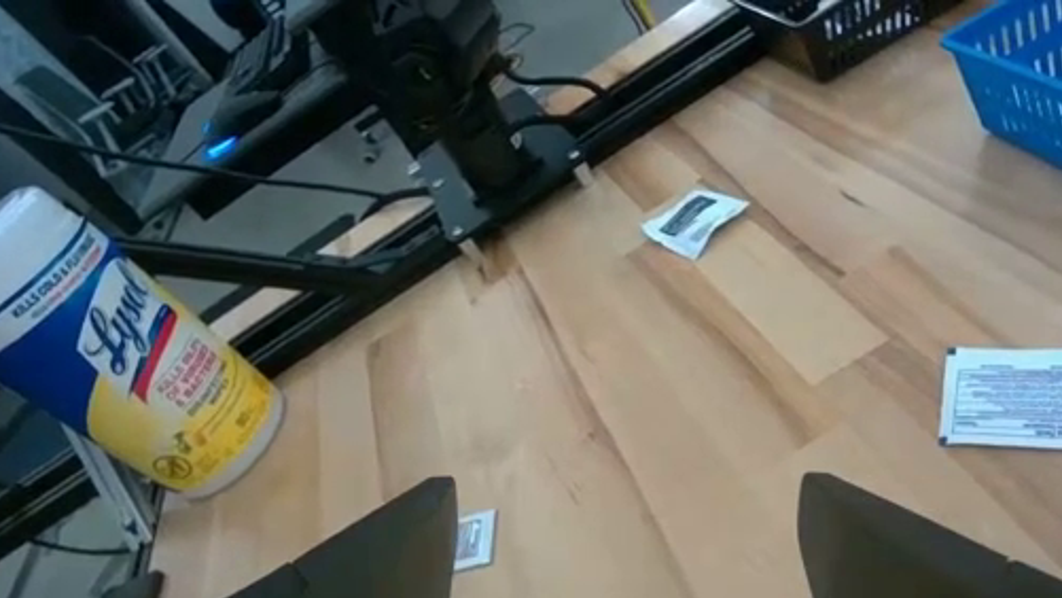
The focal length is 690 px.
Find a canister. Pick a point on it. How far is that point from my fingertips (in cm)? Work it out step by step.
Where the fingertips would meet: pixel (634, 503), depth ≈ 10.9 cm
Canister: pixel (98, 338), depth ≈ 41.3 cm
Ahead = object depth - fingertip depth = 41.3 - 10.9 = 30.4 cm
Right of the fingertips ≈ -29.5 cm
Down from the fingertips ≈ -4.8 cm
Straight-line distance = √(ahead² + right² + down²) = √(30.4² + (-29.5)² + (-4.8)²) = 42.6 cm
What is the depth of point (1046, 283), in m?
0.293
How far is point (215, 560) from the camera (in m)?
0.446
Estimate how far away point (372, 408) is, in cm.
47.5
